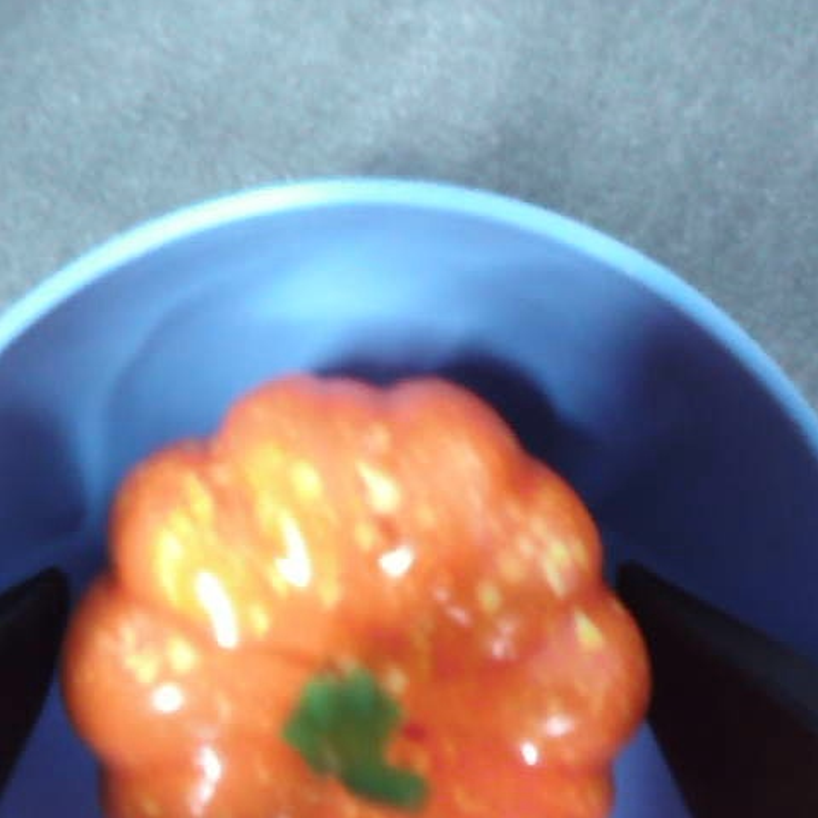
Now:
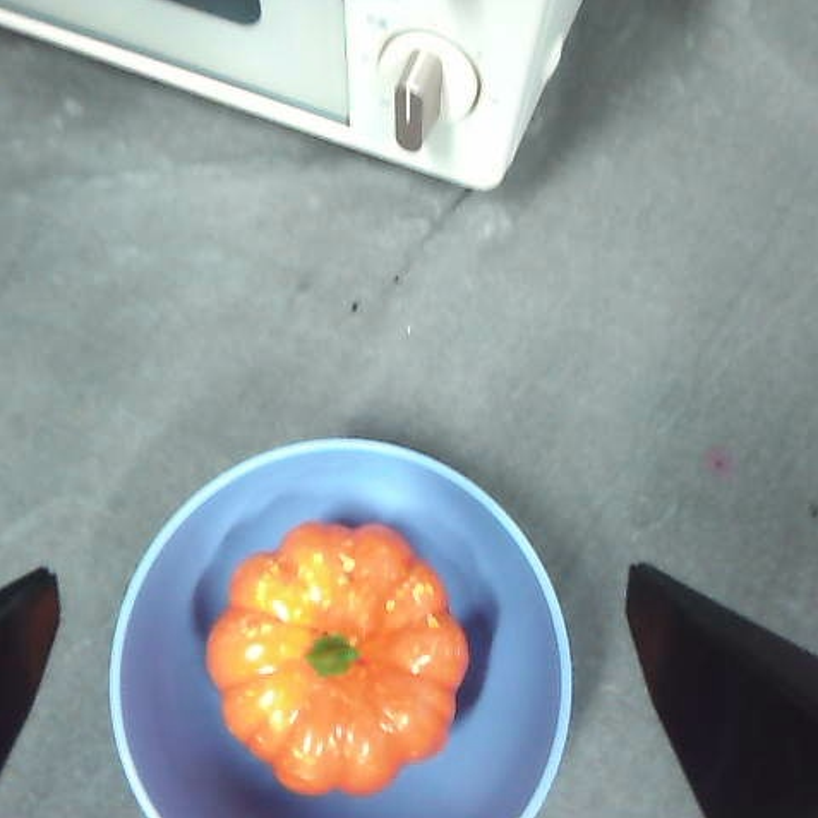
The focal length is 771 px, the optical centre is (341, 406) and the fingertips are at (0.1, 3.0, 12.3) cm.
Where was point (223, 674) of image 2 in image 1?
[94, 743]
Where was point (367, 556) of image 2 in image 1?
[428, 473]
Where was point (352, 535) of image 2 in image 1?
[386, 415]
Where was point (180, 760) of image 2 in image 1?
out of view
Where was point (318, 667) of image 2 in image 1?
[313, 756]
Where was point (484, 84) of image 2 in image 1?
out of view
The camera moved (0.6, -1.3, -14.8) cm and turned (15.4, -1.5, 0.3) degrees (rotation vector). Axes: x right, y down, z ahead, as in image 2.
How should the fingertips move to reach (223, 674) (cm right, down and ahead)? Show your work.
In image 1: (94, 743)
Lens distortion: small
Without the rotation = (94, 743) rotated by (-15.4, 1.5, -0.3) degrees = (77, 1027)
Parallax in y = 1027 - 674 = 353 px
Pixels from centre = 1027 - 406 = 621 px
Depth = (focal length · move down - pixels from centre · move ahead) / parallax = (771 · (-1.3) - 621 · (-14.8)) / 353 = (-1002.3 - (-9190.8)) / 353 = 8188.5 / 353 = 23.2 cm
Right of the camera = (x - centre x) · depth / focal length = (223 - 341) · 23.2 / 771 = -3.6 cm
Down from the camera = (y - centre y) · depth / focal length = (674 - 406) · 23.2 / 771 = 8.1 cm
From the fingertips = (right, down, depth) - fingertips = (-3.6, 8.1, 23.2) - (0.1, 3.0, 12.3) = (-3.7, 5.1, 10.9) cm
Would closing now pinch that exact spot? no
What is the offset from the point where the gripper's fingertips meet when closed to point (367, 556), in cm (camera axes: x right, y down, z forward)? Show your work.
In image 1: (428, 473)
Lens distortion: small
Without the rotation = (428, 473) rotated by (-15.4, 1.5, -0.3) degrees = (456, 692)
Parallax in y = 692 - 556 = 136 px
Pixels from centre = 692 - 406 = 286 px
Depth = (focal length · move down - pixels from centre · move ahead) / parallax = (771 · (-1.3) - 286 · (-14.8)) / 136 = (-1002.3 - (-4232.8)) / 136 = 3230.5 / 136 = 23.8 cm
Right of the camera = (x - centre x) · depth / focal length = (367 - 341) · 23.8 / 771 = 0.8 cm
Down from the camera = (y - centre y) · depth / focal length = (556 - 406) · 23.8 / 771 = 4.6 cm
From the fingertips = (right, down, depth) - fingertips = (0.8, 4.6, 23.8) - (0.1, 3.0, 12.3) = (0.7, 1.6, 11.5) cm
Would closing now pinch that exact spot? no
